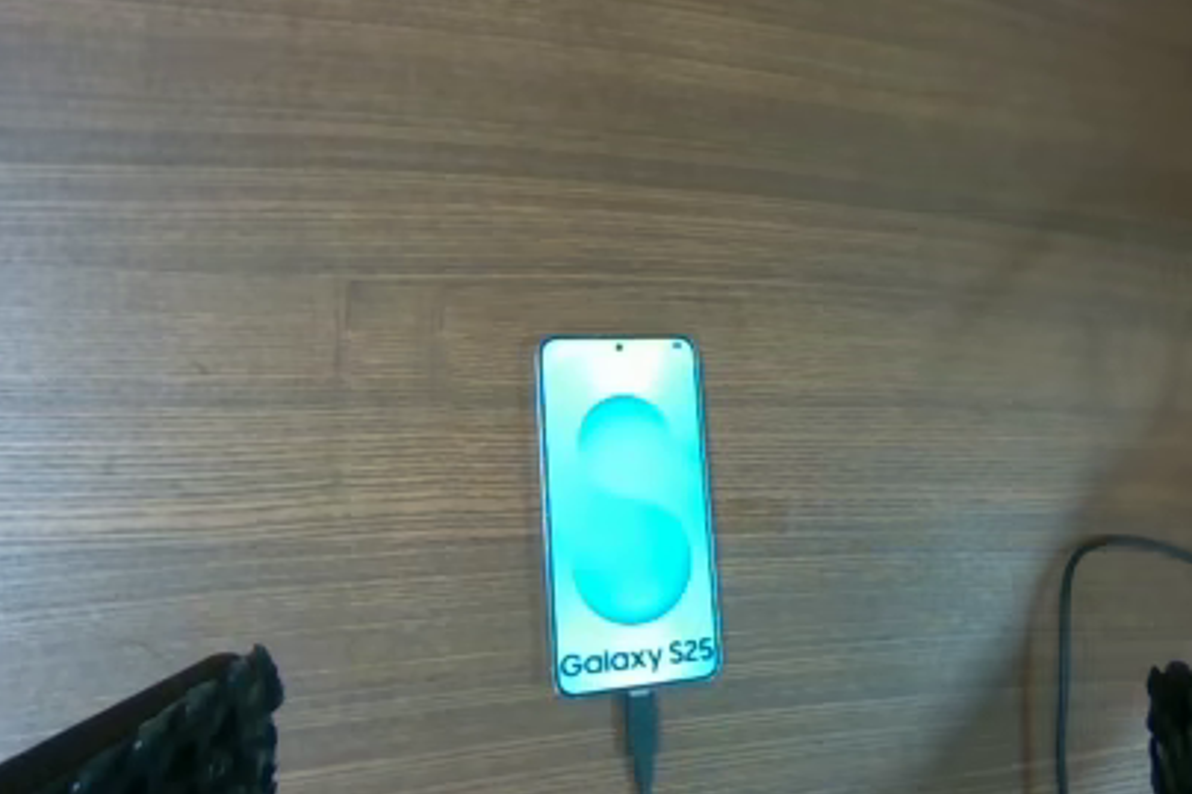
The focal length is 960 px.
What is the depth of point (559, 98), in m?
0.427
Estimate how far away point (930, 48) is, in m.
0.511
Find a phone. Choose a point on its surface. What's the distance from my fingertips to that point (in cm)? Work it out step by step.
Where the fingertips would meet: at (720, 709), depth ~ 9.5 cm
Phone: at (632, 621), depth ~ 38.8 cm
Forward = object depth - fingertip depth = 38.8 - 9.5 = 29.3 cm
Right of the fingertips ~ -3.9 cm
Down from the fingertips ~ 6.8 cm
Straight-line distance = sqrt(forward**2 + right**2 + down**2) = sqrt(29.3**2 + (-3.9)**2 + 6.8**2) = 30.3 cm
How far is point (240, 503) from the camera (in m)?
0.350
